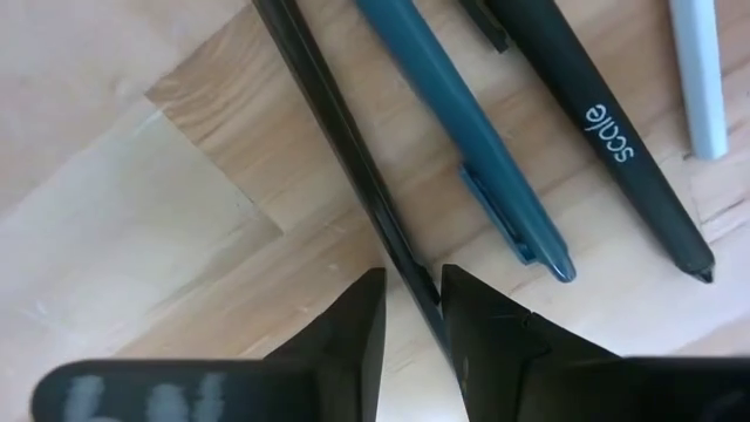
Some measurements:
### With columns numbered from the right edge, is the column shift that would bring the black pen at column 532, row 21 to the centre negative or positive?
positive

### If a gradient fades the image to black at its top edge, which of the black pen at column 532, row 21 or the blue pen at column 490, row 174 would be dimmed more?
the black pen

